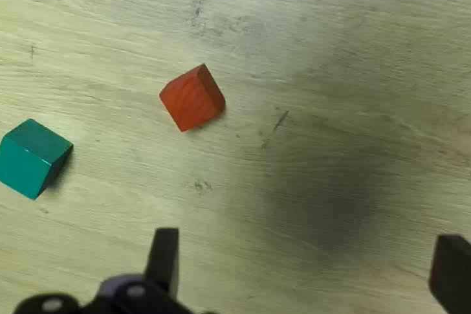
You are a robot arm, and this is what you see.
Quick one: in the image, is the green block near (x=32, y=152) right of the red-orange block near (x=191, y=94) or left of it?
Left
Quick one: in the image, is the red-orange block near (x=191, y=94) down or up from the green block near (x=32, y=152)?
Up
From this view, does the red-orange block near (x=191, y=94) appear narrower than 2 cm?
No
